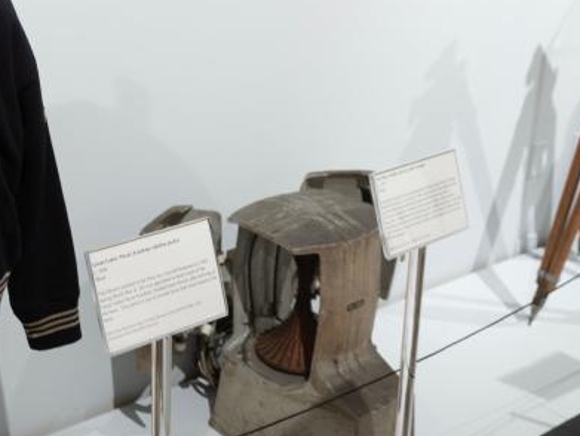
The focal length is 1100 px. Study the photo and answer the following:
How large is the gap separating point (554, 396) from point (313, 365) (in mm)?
854

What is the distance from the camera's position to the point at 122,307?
4.66 feet

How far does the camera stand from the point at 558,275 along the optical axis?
3236 millimetres

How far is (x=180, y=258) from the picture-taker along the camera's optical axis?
1.49 metres

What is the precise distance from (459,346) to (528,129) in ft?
2.67

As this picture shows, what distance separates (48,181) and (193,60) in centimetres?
73

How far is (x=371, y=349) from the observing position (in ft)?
8.11

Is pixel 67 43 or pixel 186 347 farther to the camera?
pixel 186 347

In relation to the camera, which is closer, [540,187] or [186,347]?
[186,347]

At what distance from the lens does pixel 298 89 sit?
276 centimetres

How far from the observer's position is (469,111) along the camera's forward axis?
329 cm

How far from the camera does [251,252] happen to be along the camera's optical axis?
250 cm

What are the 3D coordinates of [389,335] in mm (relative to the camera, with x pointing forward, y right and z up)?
(3086, 275, -326)

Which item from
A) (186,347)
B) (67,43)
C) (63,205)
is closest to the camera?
(63,205)

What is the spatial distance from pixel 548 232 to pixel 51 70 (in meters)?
2.12

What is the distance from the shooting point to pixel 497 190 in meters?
3.53

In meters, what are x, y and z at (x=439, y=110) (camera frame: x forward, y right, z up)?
(3.18, 0.43, 0.31)

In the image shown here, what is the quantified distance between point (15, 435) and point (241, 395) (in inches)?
21.0

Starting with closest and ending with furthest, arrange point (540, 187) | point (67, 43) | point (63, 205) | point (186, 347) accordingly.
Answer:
point (63, 205)
point (67, 43)
point (186, 347)
point (540, 187)

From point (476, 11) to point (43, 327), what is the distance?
1762 mm

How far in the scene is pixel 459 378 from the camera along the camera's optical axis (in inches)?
117

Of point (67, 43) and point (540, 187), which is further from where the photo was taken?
point (540, 187)

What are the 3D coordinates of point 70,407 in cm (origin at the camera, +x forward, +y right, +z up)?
(262, -52, -45)
